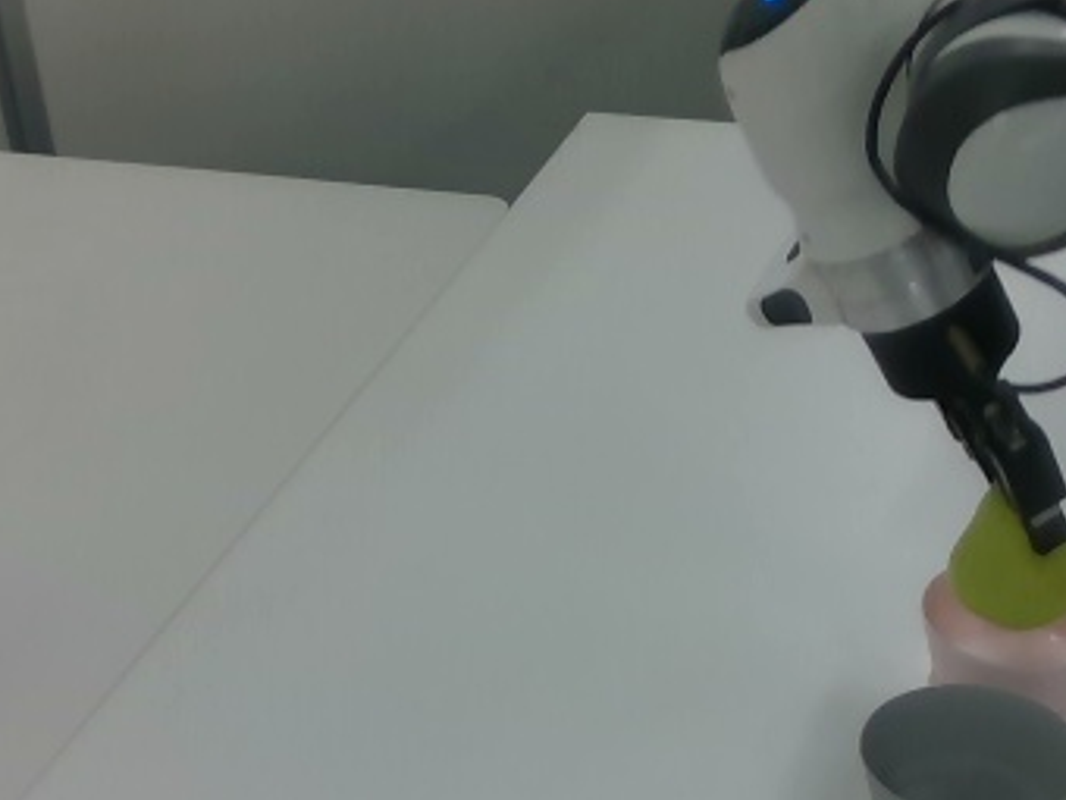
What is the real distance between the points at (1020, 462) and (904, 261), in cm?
12.6
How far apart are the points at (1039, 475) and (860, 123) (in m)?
0.217
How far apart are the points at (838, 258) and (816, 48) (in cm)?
11.3
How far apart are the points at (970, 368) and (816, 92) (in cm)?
17.8
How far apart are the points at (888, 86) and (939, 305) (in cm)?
11.6
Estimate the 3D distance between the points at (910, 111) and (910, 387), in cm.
20.7
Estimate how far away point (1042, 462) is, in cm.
98.9
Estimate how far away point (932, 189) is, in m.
0.827
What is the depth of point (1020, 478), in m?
0.993
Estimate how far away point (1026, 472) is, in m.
0.991
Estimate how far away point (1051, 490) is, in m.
1.017
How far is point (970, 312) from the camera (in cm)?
96.9
